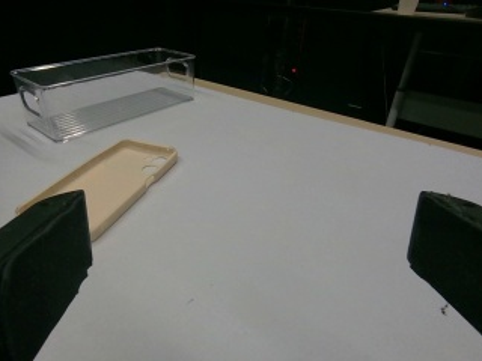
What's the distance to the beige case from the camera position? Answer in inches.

13.7 inches

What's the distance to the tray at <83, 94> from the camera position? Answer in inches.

16.3 inches

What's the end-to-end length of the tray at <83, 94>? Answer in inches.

10.2 inches

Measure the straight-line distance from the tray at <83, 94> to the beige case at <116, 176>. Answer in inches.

5.6 inches

